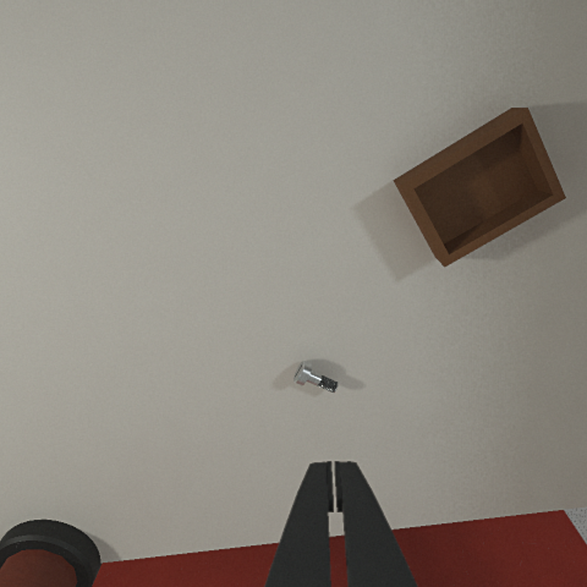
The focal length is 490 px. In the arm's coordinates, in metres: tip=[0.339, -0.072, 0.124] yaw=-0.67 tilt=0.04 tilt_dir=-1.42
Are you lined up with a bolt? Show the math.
Bolt: at (313, 378)
Spot straight below the gripper: (314, 272)
Gap right in the picture ≈ -0.003 m
Gap up in the picture ≈ -0.082 m
Picture right, in the arm's axes = (cos(yaw), sin(yaw)) = (cos(-0.67), sin(-0.67)) = (0.784, -0.621)
Picture up, in the arm's axes = (-sin(yaw), cos(yaw)) = (0.621, 0.784)
Move = gap right * picture right + gap up * picture up = -0.003 * (0.784, -0.621) + (-0.082) * (0.621, 0.784) = (-0.053, -0.062) m
Target = tip + move = (0.339, -0.072) + (-0.053, -0.062) = (0.286, -0.134) m
Length of the move = sqrt((-0.053)^2 + (-0.062)^2) = 0.082 m
Lined up (within 0.02 m)? 0.082 >= 0.02, so no
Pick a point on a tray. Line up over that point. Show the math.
Tray: at (481, 186)
Spot straight below the gripper: (314, 272)
Gap right in the picture ≈ 0.119 m
Gap up in the picture ≈ 0.060 m
Picture right, in the arm's axes = (cos(yaw), sin(yaw)) = (cos(-0.67), sin(-0.67)) = (0.784, -0.621)
Picture up, in the arm's axes = (-sin(yaw), cos(yaw)) = (0.621, 0.784)
Move = gap right * picture right + gap up * picture up = 0.119 * (0.784, -0.621) + 0.060 * (0.621, 0.784) = (0.131, -0.027) m
Target = tip + move = (0.339, -0.072) + (0.131, -0.027) = (0.470, -0.099) m
Length of the move = sqrt(0.131^2 + (-0.027)^2) = 0.134 m
Lined up already (within 0.02 m)? 0.134 >= 0.02, so no
